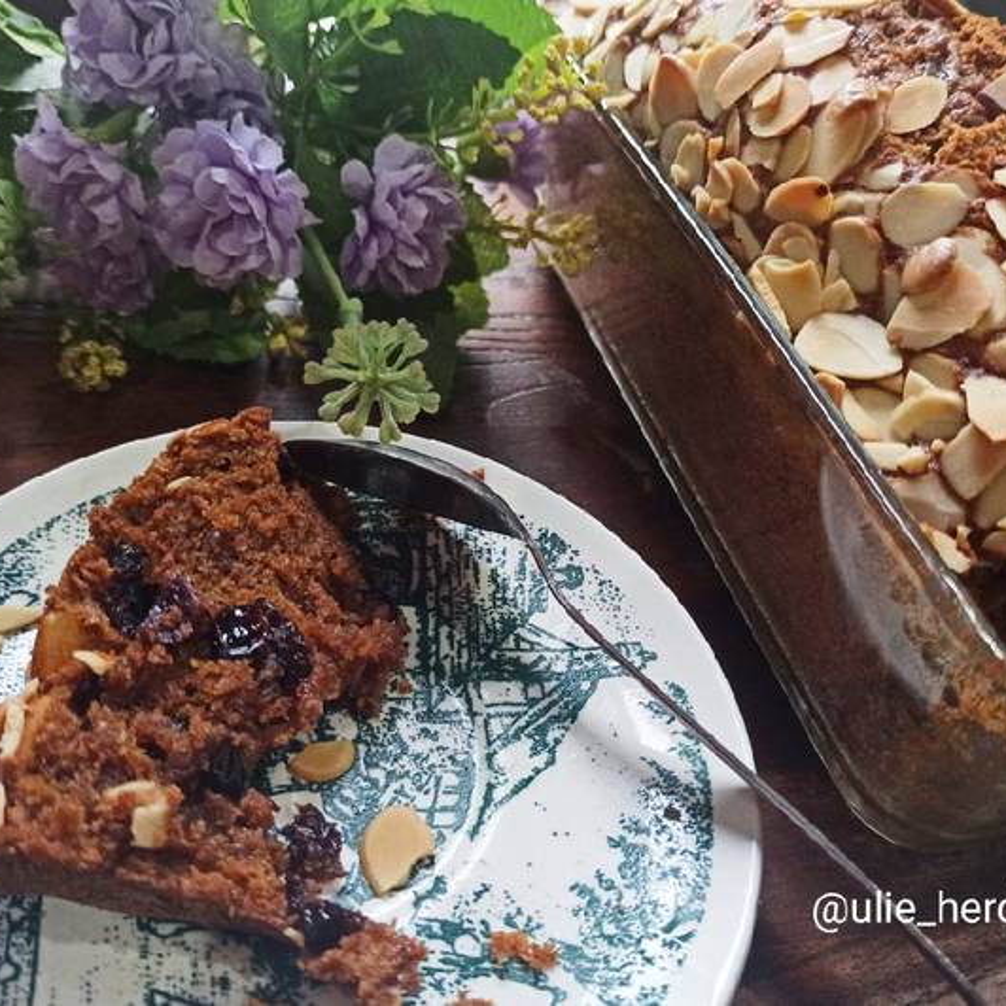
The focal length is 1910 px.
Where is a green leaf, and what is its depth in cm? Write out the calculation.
Pixel: (426, 72)
Opposite edges: (339, 114), (503, 36)
Span in pixels = √((503 − 339)² + (114 − 36)²) = 182 px
Actual span ≈ 3.9 cm
Distance from the camera = focal length × actual span ÷ span in pixels = 1910 × 3.9 ÷ 182 = 40.9 cm
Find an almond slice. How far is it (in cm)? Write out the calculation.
Pixel: (848, 346)
Opposite edges: (798, 335), (902, 362)
Span in pixels = √((902 − 798)² + (362 − 335)²) = 107 px
Actual span ≈ 2.0 cm
Distance from the camera = focal length × actual span ÷ span in pixels = 1910 × 2.0 ÷ 107 = 35.7 cm
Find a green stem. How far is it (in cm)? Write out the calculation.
Pixel: (331, 280)
Opposite edges: (305, 229), (356, 324)
Span in pixels = √((356 − 305)² + (324 − 229)²) = 108 px
Actual span ≈ 2.3 cm
Distance from the camera = focal length × actual span ÷ span in pixels = 1910 × 2.3 ÷ 108 = 40.7 cm
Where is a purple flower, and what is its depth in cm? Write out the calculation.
Pixel: (229, 203)
Opposite edges: (180, 129), (278, 278)
Span in pixels = √((278 − 180)² + (278 − 129)²) = 178 px
Actual span ≈ 3.7 cm
Distance from the camera = focal length × actual span ÷ span in pixels = 1910 × 3.7 ÷ 178 = 39.7 cm
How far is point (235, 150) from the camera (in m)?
0.386
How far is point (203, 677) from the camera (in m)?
0.338
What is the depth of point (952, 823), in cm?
34.8
